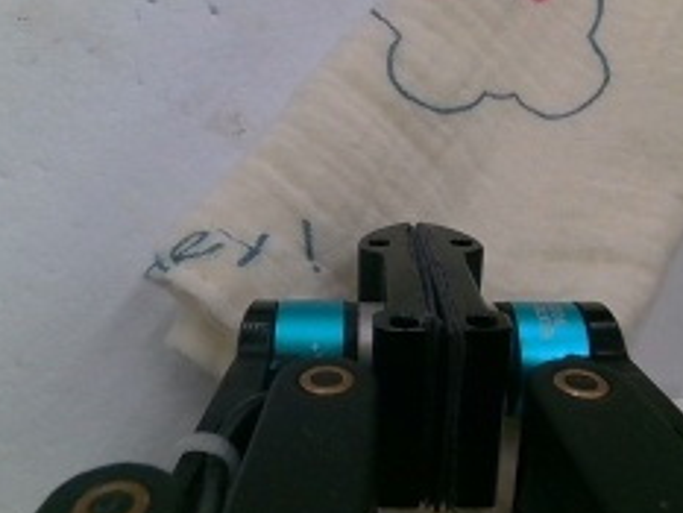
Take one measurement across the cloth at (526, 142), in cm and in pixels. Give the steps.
True size: about 7.2 cm
Edge pixels: (373, 9), (665, 263)
Size in the image = sqrt((665 - 373)^2 + (263 - 9)^2) = 387 px
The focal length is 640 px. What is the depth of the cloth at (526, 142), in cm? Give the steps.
Distance = focal length * true size / size in the image = 640 * 7.2 / 387 = 11.9 cm
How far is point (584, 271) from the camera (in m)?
0.107
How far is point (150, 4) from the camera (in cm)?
14.4
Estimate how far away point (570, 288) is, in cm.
10.4
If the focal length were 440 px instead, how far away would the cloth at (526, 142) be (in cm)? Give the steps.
Distance = focal length * true size / size in the image = 440 * 7.2 / 387 = 8.2 cm
